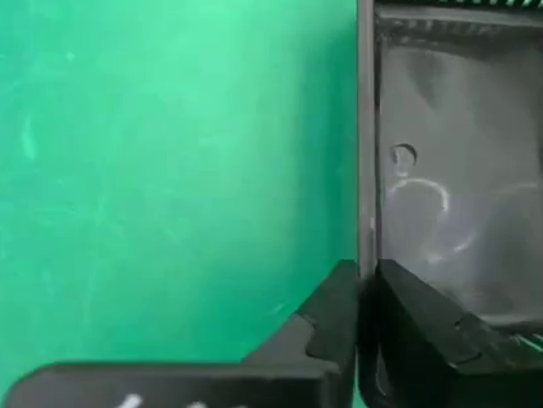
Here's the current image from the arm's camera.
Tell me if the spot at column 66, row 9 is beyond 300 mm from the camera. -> nope
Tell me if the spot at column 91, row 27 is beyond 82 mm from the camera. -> yep
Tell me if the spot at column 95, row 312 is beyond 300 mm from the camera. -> nope
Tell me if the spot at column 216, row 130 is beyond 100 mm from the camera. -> yep
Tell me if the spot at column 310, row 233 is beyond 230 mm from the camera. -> nope
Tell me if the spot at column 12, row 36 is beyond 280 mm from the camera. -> nope
